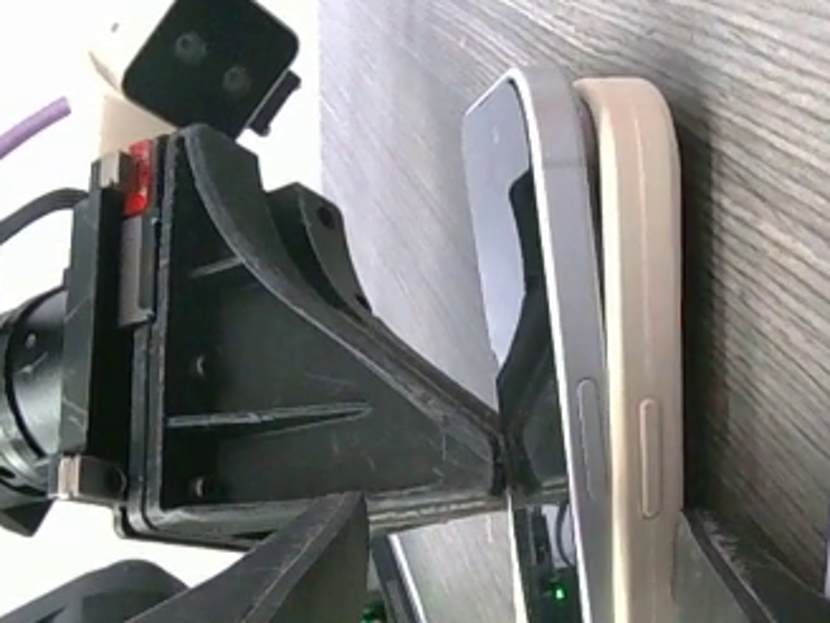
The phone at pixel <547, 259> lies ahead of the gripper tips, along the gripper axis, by 2.4 cm.
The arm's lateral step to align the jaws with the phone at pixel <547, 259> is 0.5 cm to the right.
